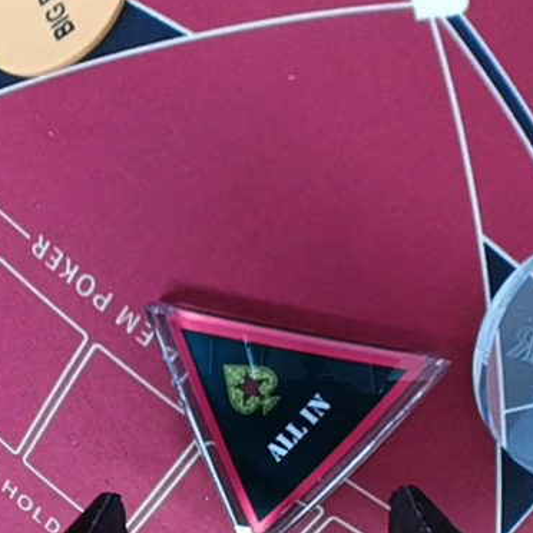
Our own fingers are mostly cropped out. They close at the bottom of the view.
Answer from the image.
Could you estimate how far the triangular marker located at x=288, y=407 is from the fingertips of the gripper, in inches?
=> Approx. 1 in
